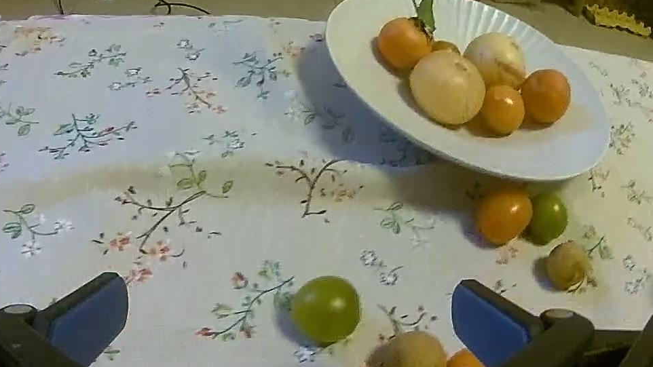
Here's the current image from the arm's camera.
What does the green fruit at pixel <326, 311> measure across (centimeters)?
Just about 2.9 cm.
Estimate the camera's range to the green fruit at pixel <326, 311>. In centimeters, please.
The camera is 20.7 cm from the green fruit at pixel <326, 311>.
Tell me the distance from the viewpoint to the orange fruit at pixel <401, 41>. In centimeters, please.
32.9 cm or so.
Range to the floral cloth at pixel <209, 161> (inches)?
That's 10.5 in.
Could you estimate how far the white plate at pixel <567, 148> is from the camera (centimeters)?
Close to 29.5 cm.
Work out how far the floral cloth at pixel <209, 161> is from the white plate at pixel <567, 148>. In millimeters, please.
Straight line: 226 mm.
